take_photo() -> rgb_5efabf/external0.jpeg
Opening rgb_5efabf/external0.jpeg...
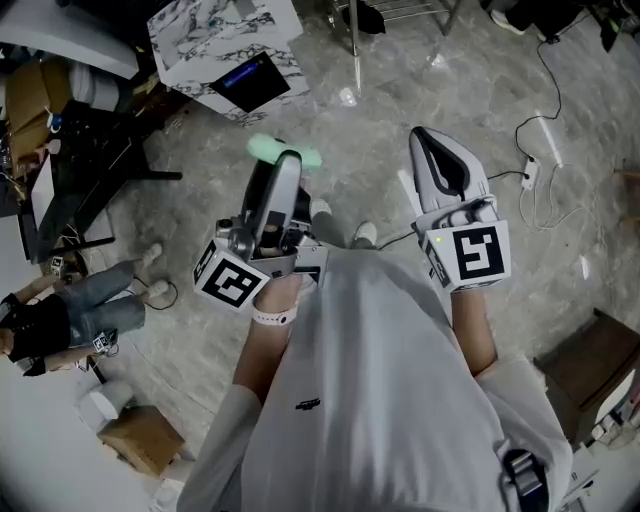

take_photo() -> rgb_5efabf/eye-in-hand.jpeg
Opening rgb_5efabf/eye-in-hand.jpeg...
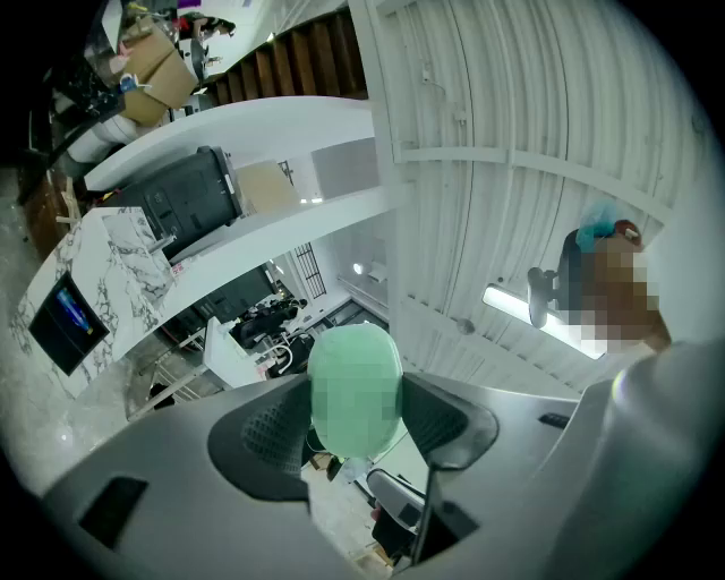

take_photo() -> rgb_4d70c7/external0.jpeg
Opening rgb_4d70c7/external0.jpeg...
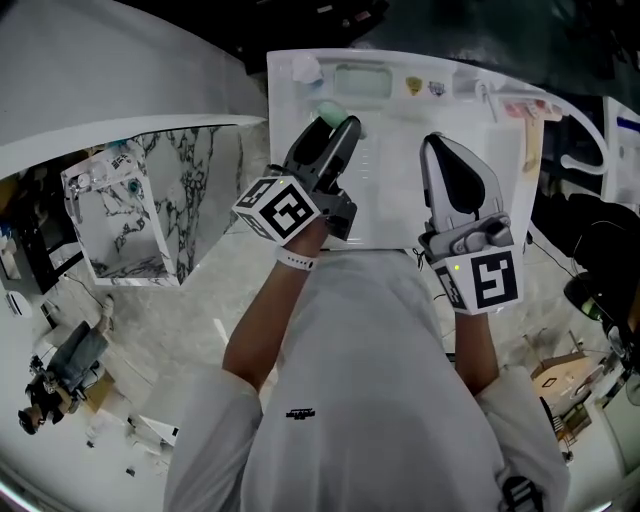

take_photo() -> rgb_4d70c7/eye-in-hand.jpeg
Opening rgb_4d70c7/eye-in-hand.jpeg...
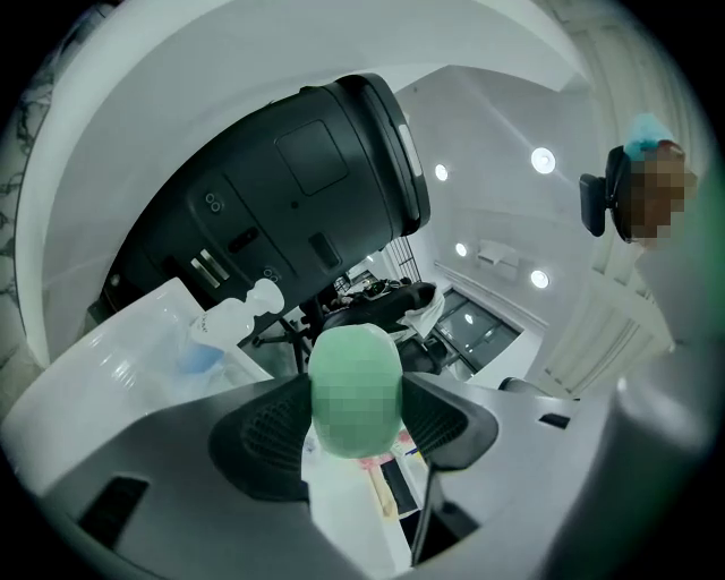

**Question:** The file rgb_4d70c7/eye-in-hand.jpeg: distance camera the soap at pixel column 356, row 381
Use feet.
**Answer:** approximately 0.3 feet

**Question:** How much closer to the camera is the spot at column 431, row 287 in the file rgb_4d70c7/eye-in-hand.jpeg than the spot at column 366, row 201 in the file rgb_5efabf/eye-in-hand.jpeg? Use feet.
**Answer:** 1.1 feet

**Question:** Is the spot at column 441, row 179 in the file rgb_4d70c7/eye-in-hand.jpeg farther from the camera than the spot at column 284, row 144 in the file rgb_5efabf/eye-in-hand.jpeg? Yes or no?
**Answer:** yes

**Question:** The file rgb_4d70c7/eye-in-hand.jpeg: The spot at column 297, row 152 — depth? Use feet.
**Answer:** approximately 1.0 feet

